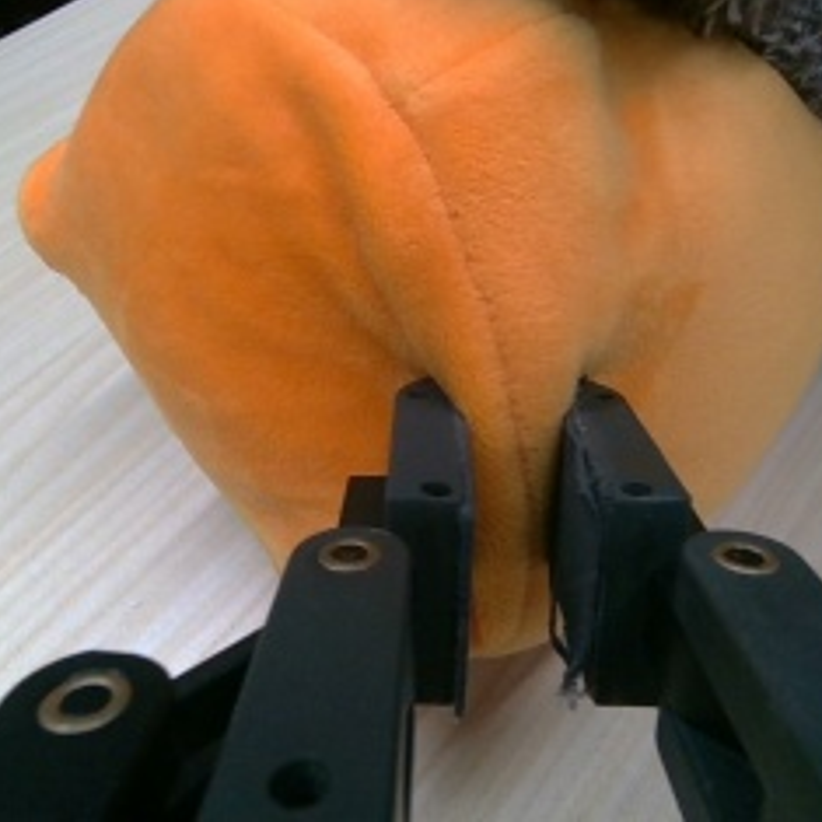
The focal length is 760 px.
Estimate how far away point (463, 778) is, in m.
0.132
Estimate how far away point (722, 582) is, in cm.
6.6
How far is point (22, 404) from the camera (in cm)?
20.5
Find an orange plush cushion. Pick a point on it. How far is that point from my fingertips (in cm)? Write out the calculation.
Where the fingertips would meet: pixel (505, 452), depth ≈ 11.4 cm
Orange plush cushion: pixel (484, 187), depth ≈ 9.9 cm
Ahead = object depth − fingertip depth = 9.9 − 11.4 = -1.5 cm
Right of the fingertips ≈ -0.4 cm
Down from the fingertips ≈ -3.6 cm
Total distance = √(ahead² + right² + down²) = √((-1.5)² + (-0.4)² + (-3.6)²) = 3.9 cm
